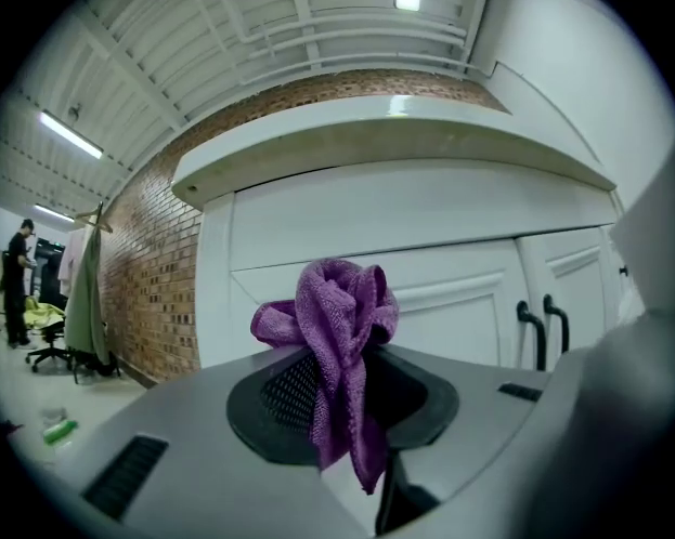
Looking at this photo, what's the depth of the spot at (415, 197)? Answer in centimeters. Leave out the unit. 12.9
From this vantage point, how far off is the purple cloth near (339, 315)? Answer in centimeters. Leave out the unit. 9.6
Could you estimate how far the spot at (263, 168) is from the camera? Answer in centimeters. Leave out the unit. 13.3
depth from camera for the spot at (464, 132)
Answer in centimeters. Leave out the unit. 9.9
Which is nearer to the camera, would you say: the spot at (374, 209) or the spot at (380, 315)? spot at (380, 315)
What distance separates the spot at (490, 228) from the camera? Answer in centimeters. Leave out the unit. 11.5
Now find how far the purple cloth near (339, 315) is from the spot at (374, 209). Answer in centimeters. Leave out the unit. 9.2
